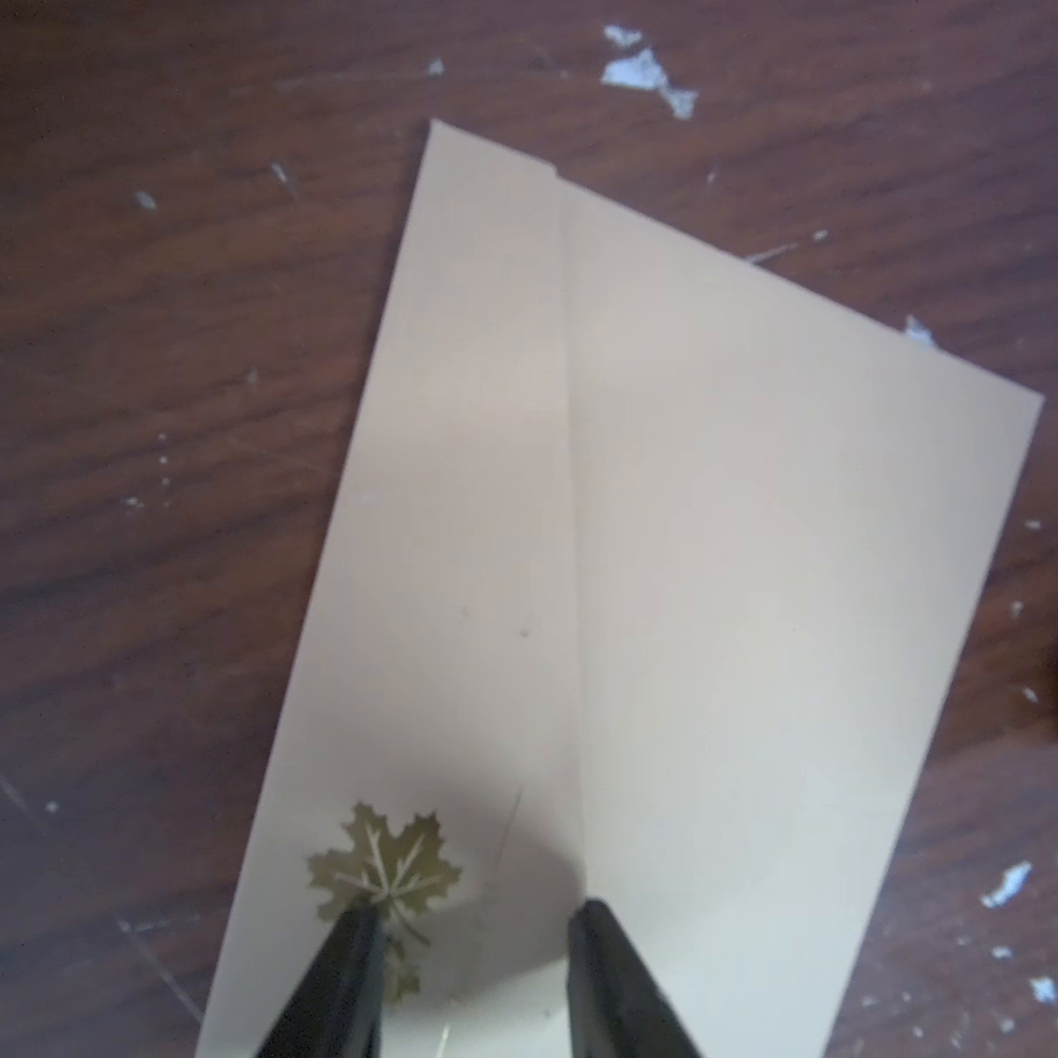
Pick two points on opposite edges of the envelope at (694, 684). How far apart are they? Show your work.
Actual span ≈ 10.9 cm
Opposite edges: (313, 588), (929, 744)
Span in pixels = √((929 - 313)² + (744 - 588)²) = 635 px
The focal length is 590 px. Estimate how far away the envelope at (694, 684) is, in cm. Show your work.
Distance from the camera = focal length × actual span / span in pixels = 590 × 10.9 / 635 = 10.1 cm
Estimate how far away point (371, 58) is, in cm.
8.1
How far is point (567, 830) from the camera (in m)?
0.095
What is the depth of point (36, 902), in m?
0.088
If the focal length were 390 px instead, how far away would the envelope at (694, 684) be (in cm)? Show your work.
Distance from the camera = focal length × actual span / span in pixels = 390 × 10.9 / 635 = 6.7 cm
